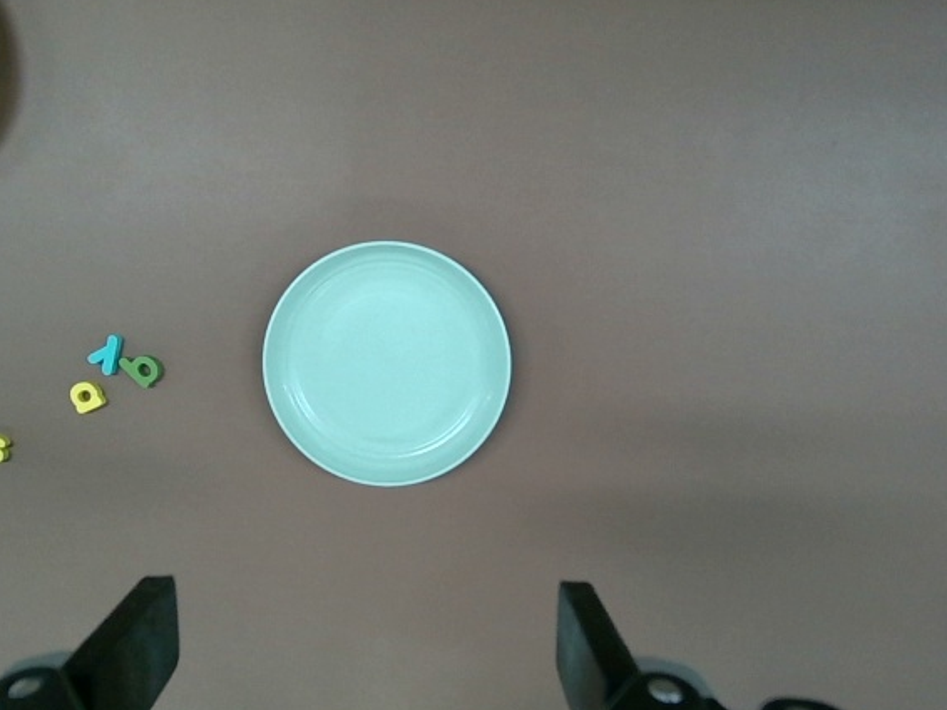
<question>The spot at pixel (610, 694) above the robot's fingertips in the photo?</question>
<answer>No.</answer>
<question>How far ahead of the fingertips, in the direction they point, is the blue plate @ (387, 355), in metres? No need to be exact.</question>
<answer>0.38 metres.</answer>
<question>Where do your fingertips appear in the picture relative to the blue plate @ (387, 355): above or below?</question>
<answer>Below.</answer>
